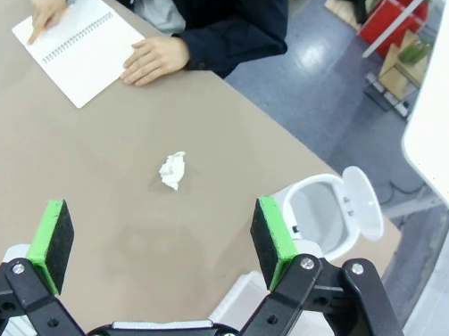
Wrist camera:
- If a detector's box for the small white paper wad near 170,171 landed squarely on the white spiral-bound notebook near 81,53, is the box displaced to the left or right of where it belongs?
= left
- Passing an item from the spot of the white spiral-bound notebook near 81,53 to the spot of the small white paper wad near 170,171, which image direction does it move: right or left?
= right
